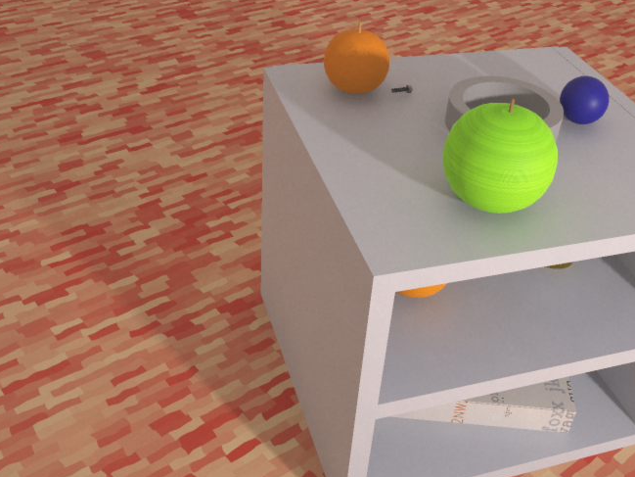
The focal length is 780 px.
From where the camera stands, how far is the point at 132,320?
2.867 feet

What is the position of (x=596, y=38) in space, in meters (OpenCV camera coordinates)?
(0.580, -0.416, 1.586)

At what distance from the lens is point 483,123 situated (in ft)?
1.759

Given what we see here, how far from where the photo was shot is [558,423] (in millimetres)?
749

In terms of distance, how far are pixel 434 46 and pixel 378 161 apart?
3.112 ft

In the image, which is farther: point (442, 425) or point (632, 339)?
point (442, 425)

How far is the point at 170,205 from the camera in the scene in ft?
3.434

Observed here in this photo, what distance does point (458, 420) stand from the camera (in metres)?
0.758

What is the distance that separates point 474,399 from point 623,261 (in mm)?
202

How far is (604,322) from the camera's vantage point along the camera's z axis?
68.6 centimetres

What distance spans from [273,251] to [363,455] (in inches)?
10.12

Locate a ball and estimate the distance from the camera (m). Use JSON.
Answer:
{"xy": [584, 100], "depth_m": 0.664}

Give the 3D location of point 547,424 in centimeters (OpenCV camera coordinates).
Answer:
(22.6, 18.3, 75.1)

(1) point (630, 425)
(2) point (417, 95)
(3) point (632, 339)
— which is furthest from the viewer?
(1) point (630, 425)

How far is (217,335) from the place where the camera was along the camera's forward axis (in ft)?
2.829

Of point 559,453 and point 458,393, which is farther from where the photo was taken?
point 559,453

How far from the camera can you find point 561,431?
2.479 ft

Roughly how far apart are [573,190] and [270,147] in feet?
0.973
